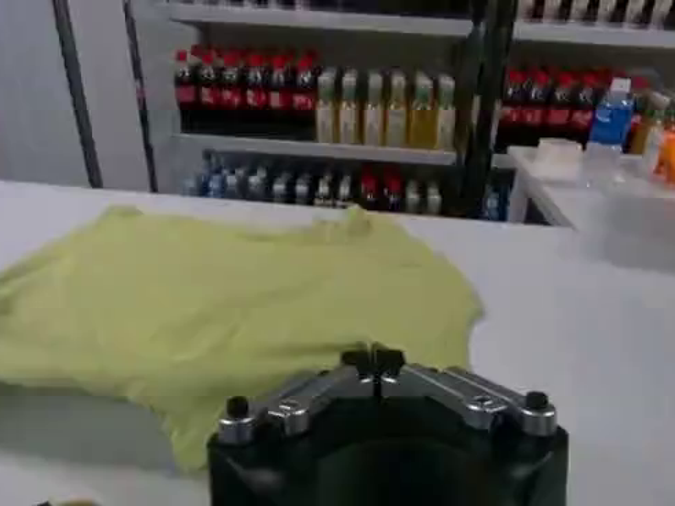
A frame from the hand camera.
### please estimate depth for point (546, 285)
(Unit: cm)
52.3 cm.

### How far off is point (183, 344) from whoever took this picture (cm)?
That's 40.3 cm.

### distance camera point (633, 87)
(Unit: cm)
128.6 cm.

